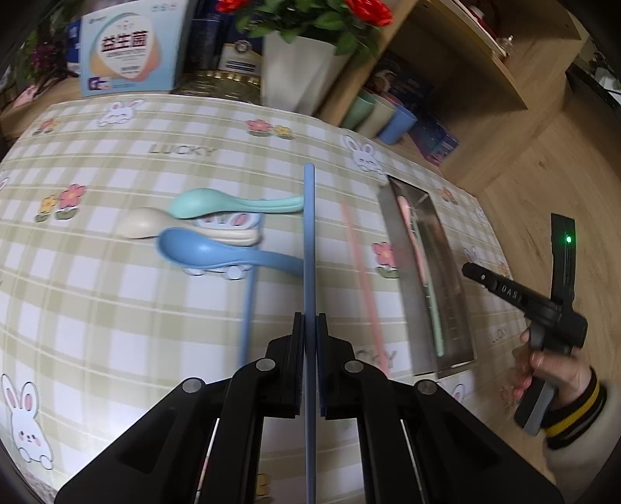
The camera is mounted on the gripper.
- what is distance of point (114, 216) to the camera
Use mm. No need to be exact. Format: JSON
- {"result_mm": 186}
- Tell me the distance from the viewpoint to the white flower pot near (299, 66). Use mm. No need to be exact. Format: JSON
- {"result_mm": 316}
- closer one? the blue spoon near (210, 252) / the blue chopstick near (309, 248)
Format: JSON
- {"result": "blue chopstick"}
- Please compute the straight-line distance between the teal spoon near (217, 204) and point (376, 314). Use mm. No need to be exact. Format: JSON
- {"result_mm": 205}
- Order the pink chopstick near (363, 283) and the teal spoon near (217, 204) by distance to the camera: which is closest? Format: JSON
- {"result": "teal spoon"}
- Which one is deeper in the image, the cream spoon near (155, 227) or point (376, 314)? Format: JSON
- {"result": "point (376, 314)"}
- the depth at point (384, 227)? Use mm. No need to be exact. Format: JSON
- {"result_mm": 332}
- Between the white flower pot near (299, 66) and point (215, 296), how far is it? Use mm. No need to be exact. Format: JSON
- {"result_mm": 390}
